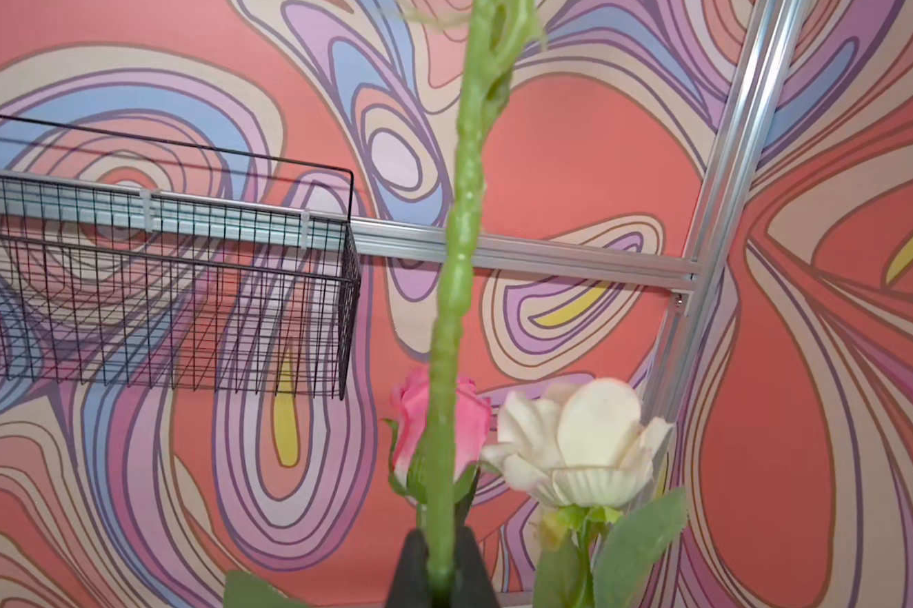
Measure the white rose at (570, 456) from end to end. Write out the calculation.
Real size: about 5.6 cm
Opposite edges: (550, 505), (602, 379)
Apparent size = sqrt((602 - 550)^2 + (505 - 379)^2) = 136 px
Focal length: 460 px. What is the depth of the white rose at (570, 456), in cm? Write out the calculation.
Distance = focal length * real size / apparent size = 460 * 5.6 / 136 = 18.9 cm
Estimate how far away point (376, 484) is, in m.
0.575
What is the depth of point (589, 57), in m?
0.484
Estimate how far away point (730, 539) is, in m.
0.501
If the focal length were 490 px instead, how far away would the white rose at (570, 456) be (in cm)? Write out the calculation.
Distance = focal length * real size / apparent size = 490 * 5.6 / 136 = 20.2 cm
